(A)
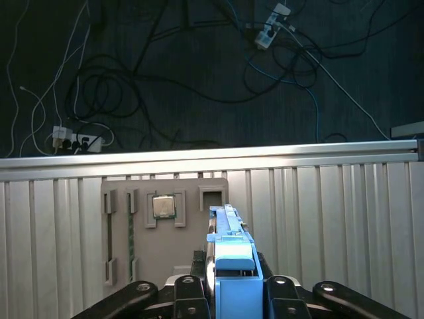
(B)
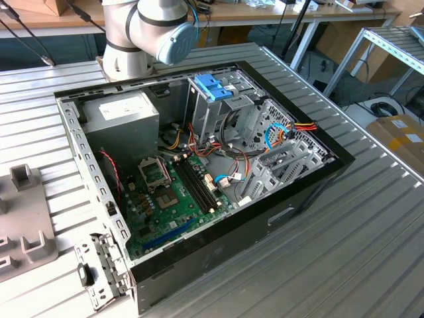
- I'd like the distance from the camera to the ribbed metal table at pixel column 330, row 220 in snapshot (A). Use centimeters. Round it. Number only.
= 44
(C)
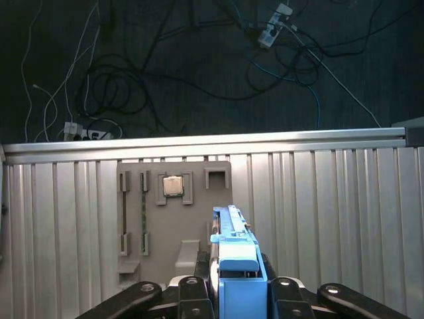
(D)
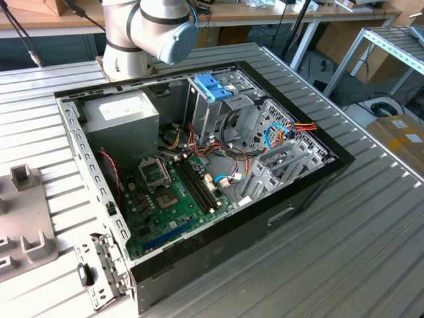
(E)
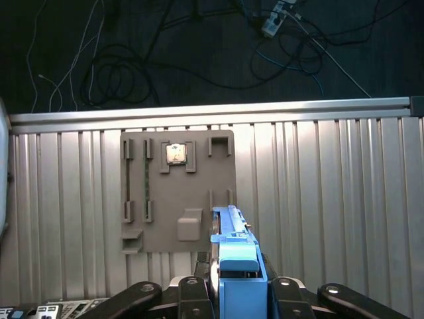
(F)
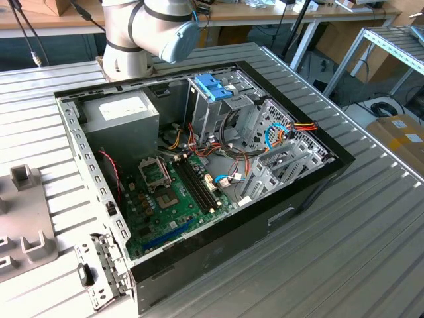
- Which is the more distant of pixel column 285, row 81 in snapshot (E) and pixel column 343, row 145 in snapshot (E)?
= pixel column 285, row 81 in snapshot (E)
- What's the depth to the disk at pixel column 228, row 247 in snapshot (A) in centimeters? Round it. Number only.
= 12
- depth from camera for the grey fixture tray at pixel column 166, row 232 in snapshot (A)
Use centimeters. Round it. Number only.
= 42
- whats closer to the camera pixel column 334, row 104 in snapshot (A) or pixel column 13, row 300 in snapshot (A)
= pixel column 13, row 300 in snapshot (A)
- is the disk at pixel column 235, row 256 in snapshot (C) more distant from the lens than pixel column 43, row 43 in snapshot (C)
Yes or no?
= no
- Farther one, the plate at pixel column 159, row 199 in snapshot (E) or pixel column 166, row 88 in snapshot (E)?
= pixel column 166, row 88 in snapshot (E)
